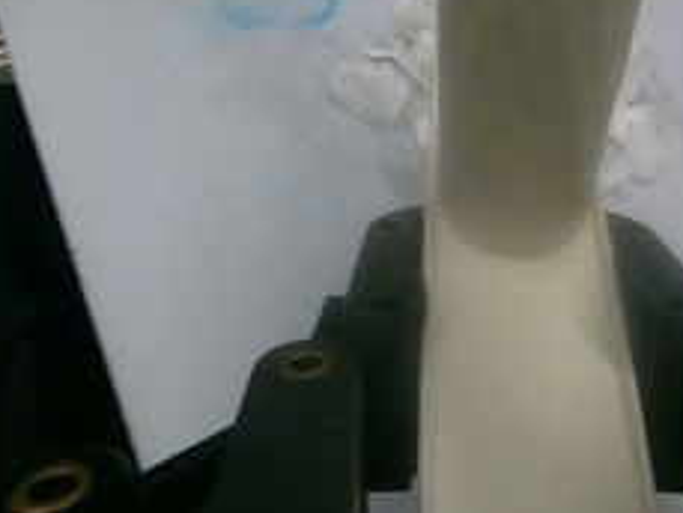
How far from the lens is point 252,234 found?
217 mm

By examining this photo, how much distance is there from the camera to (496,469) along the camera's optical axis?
7.4 cm

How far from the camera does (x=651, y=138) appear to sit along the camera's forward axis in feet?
0.767

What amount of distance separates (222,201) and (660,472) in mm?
173

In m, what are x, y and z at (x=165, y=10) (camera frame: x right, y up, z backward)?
(-0.072, 0.103, -0.284)

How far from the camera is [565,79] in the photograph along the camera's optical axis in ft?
0.259

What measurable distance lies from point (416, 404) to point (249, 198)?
0.154m

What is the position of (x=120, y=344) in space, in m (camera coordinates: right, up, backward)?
(-0.061, -0.025, -0.198)

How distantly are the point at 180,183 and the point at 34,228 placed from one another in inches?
3.66

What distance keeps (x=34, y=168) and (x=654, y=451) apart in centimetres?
29.6

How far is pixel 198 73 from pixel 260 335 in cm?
11.8

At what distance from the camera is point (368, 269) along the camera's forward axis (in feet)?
0.299

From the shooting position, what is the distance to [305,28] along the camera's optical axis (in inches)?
10.86

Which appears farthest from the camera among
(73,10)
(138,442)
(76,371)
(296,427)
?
(73,10)

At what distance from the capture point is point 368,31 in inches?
10.77

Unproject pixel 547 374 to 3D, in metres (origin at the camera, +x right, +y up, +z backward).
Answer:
(0.026, -0.015, -0.080)

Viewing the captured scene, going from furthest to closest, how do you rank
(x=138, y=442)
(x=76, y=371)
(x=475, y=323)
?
(x=76, y=371), (x=138, y=442), (x=475, y=323)

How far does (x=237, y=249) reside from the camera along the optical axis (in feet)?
0.703

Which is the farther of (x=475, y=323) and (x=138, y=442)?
(x=138, y=442)

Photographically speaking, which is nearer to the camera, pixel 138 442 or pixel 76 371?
pixel 138 442

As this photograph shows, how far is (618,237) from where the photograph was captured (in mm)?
96

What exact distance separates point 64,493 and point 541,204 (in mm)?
68

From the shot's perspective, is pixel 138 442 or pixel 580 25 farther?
pixel 138 442
